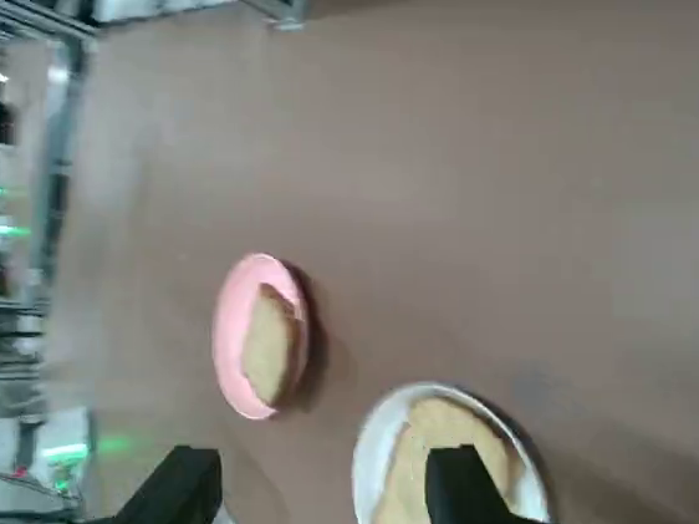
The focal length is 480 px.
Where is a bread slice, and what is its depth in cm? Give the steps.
Position in the image: (271, 336)
Edge pixels: (262, 401), (278, 293)
Size in pixels = sqrt((278 - 262)^2 + (401 - 293)^2) = 109 px
Actual size: about 12.3 cm
Distance from the camera = focal length * actual size / size in pixels = 480 * 12.3 / 109 = 54.2 cm
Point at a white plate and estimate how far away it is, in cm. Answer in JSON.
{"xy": [384, 422], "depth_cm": 42.5}
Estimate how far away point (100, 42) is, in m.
1.424
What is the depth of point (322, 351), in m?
0.523
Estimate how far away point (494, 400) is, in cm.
36.3
